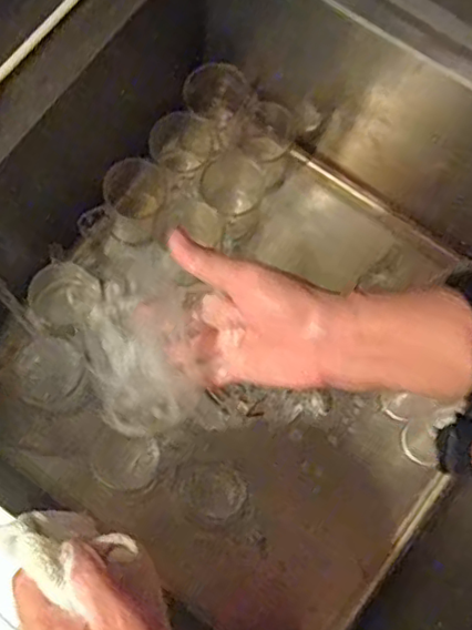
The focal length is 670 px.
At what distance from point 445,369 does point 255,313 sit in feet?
0.376

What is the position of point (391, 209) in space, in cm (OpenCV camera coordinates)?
(18.0, -12.3, 82.0)

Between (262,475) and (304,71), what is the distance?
1.431 ft

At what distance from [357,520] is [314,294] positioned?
423mm

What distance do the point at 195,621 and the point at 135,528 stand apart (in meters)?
0.113

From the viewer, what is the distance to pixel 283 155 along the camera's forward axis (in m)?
0.821

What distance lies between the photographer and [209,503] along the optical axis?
72.4 centimetres

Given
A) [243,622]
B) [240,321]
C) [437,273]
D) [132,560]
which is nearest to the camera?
[132,560]

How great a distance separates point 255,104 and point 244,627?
58.6 centimetres

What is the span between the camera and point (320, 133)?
799 millimetres

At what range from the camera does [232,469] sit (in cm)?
74.6

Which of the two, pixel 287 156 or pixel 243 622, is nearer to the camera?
pixel 243 622

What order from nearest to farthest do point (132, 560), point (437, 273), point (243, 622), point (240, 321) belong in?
point (132, 560)
point (240, 321)
point (243, 622)
point (437, 273)

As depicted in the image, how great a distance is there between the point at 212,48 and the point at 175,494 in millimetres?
496

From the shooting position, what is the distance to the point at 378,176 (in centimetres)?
80.1

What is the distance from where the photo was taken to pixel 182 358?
1.532ft

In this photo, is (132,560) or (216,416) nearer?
(132,560)

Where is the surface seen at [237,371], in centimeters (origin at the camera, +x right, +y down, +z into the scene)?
(0.1, 3.9, 46.2)

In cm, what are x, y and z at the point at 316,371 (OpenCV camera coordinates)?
(4.9, 3.5, 42.2)

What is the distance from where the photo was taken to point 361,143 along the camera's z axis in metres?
0.774

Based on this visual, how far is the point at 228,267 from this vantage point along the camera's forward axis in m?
0.414

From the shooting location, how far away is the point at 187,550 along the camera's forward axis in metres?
0.709

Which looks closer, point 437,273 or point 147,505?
point 147,505
